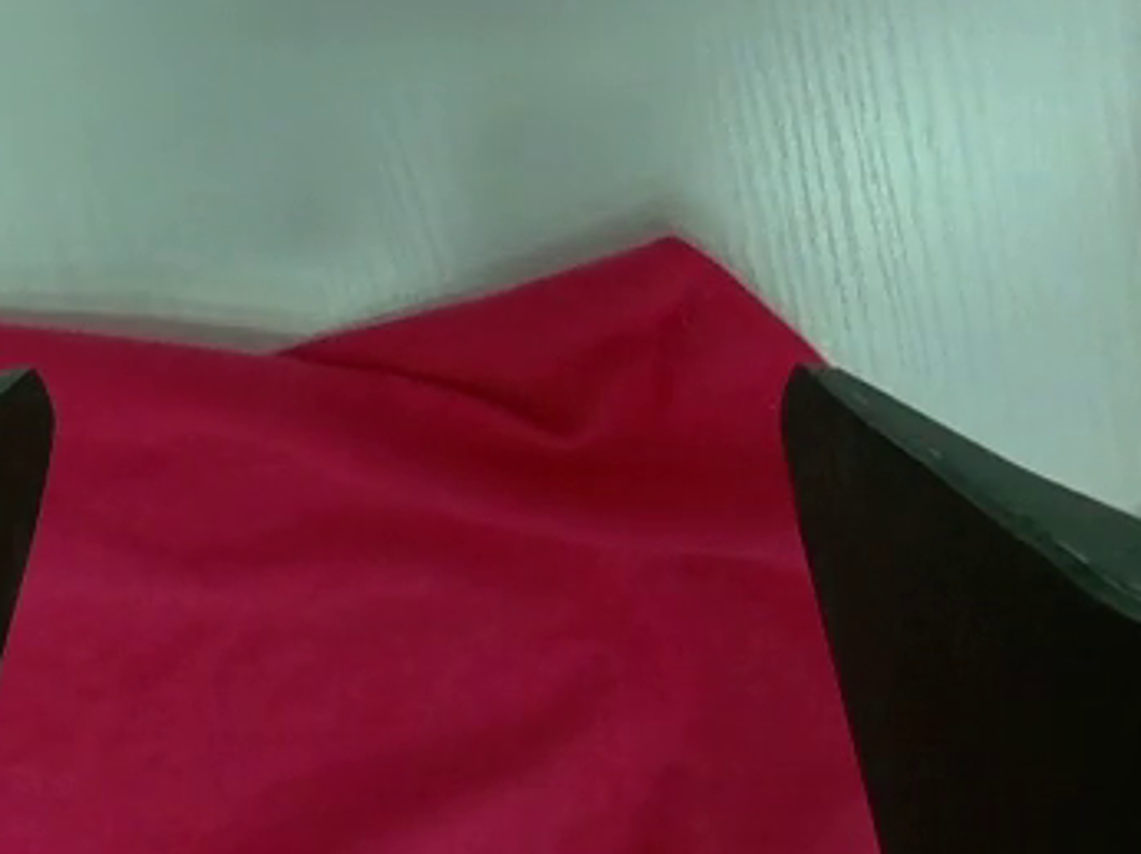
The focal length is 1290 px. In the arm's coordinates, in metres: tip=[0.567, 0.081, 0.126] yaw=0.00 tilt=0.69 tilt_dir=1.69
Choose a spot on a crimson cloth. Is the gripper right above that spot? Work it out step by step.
Crimson cloth: at (413, 700)
Spot straight below the gripper: (471, 217)
Offset right in the picture ≈ -0.012 m
Offset up in the picture ≈ -0.108 m
Picture right, in the arm's axes = (cos(yaw), sin(yaw)) = (cos(0.00), sin(0.00)) = (1.000, 0.000)
Picture up, in the arm's axes = (-sin(yaw), cos(yaw)) = (0.000, 1.000)
Move = offset right * picture right + offset up * picture up = -0.012 * (1.000, 0.000) + (-0.108) * (0.000, 1.000) = (-0.012, -0.108) m
Target = tip + move = (0.567, 0.081) + (-0.012, -0.108) = (0.555, -0.027) m
Length of the move = sqrt((-0.012)^2 + (-0.108)^2) = 0.109 m
Lined up (within 0.02 m)? 0.109 >= 0.02, so no
